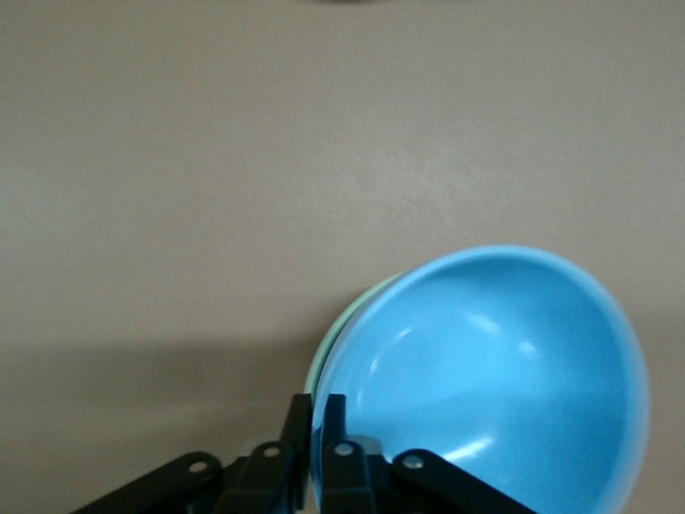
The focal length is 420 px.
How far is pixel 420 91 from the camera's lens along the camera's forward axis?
9.27 inches

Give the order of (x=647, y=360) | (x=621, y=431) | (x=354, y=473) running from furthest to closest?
(x=647, y=360), (x=621, y=431), (x=354, y=473)

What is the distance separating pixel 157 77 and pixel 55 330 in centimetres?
14.7

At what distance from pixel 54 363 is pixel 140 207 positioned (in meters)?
0.095

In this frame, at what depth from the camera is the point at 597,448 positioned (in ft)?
0.553

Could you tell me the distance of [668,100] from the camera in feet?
0.807

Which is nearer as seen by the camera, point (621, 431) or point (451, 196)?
point (621, 431)

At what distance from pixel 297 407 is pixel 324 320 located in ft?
0.276

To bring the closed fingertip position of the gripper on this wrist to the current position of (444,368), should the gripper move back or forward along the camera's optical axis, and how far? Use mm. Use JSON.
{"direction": "forward", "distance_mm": 26}

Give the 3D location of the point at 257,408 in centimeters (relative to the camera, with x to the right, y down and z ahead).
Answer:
(-4.8, 8.0, 22.7)

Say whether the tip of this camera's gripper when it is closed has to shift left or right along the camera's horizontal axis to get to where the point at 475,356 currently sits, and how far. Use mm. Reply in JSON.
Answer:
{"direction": "right", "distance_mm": 70}

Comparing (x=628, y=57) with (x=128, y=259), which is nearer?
(x=128, y=259)

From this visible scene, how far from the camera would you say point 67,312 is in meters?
0.220

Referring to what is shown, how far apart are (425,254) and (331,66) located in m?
0.118

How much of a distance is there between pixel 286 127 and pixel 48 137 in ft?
0.418

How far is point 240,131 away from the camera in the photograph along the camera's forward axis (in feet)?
0.749

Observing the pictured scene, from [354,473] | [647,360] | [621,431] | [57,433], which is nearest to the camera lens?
[354,473]

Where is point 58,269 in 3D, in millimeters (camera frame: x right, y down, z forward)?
(-154, 4, 220)

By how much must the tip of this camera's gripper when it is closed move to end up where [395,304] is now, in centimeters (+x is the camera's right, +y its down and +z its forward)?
(3.2, -4.3, 1.8)

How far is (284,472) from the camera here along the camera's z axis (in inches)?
4.26

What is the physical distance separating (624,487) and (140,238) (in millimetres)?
304

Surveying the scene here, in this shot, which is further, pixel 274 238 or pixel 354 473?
pixel 274 238

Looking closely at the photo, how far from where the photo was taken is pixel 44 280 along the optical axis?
0.220 meters

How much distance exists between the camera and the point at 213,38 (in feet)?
0.748

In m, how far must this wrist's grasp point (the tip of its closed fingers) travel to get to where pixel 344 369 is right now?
0.024

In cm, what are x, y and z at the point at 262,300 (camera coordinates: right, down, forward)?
(-4.6, 2.1, 22.8)

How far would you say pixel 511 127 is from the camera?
23.9 cm
